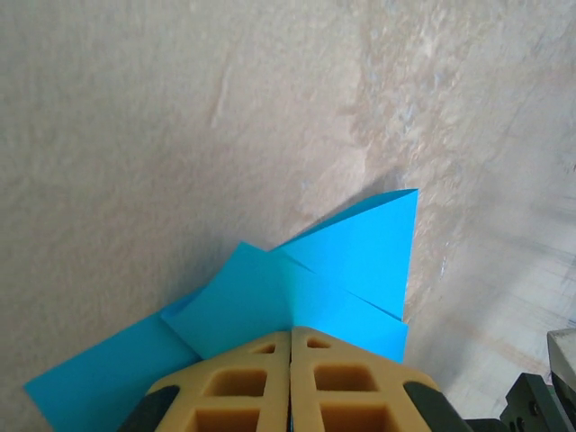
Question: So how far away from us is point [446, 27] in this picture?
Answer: about 9.6 cm

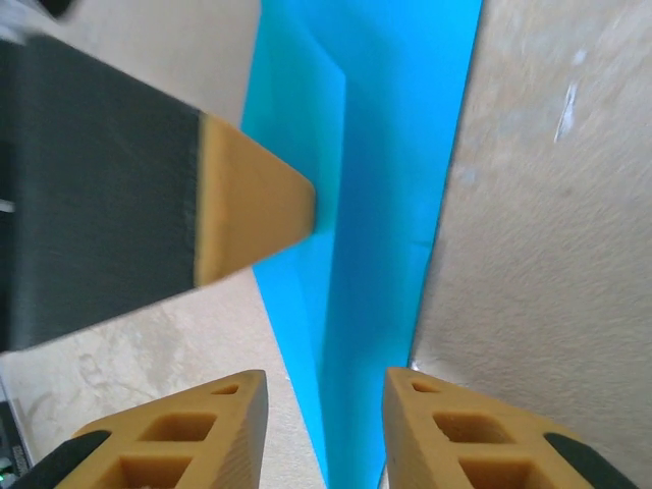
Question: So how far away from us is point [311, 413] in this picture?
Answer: about 13.4 cm

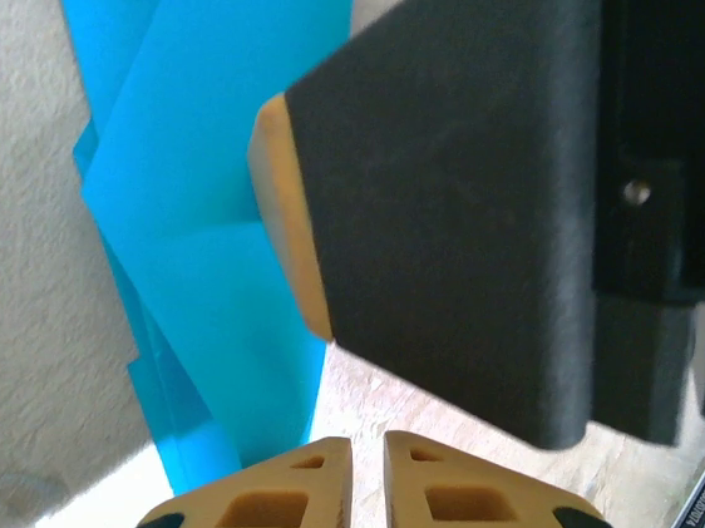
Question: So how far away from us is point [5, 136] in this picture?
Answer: about 8.2 cm

